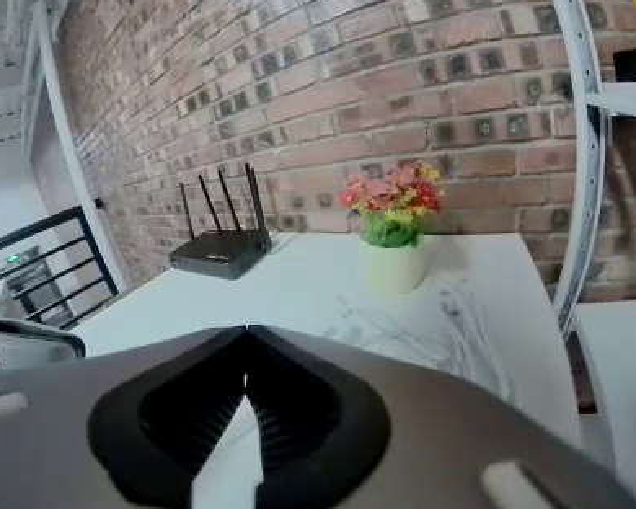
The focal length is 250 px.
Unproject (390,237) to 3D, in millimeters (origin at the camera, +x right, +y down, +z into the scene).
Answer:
(107, -23, 368)

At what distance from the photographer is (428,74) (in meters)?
0.375

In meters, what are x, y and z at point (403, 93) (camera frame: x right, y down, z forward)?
(0.179, -0.294, 0.411)

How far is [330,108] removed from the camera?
18.79 inches

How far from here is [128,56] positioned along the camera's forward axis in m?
0.573

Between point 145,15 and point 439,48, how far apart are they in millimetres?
934

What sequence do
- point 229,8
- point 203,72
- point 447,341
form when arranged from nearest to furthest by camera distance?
point 447,341 < point 229,8 < point 203,72

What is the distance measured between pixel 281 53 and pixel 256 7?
0.140 meters

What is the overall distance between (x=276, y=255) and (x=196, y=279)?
0.661 feet

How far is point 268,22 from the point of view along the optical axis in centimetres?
40.2

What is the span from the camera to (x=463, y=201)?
474 mm

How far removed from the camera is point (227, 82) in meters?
0.521

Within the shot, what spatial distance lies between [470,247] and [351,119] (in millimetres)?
344

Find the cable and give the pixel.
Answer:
(450, 327)

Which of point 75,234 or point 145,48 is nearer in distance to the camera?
point 145,48

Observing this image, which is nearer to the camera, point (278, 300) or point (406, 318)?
point (406, 318)

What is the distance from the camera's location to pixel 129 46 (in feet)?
1.787

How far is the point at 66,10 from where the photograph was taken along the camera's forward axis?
1.680 ft
